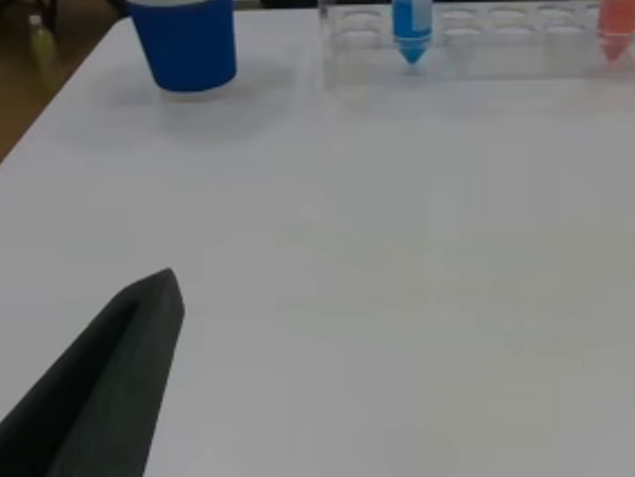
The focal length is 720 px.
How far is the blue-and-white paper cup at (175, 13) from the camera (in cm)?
46.1
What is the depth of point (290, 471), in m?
0.270
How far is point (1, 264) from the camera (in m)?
0.367
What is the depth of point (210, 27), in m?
0.471
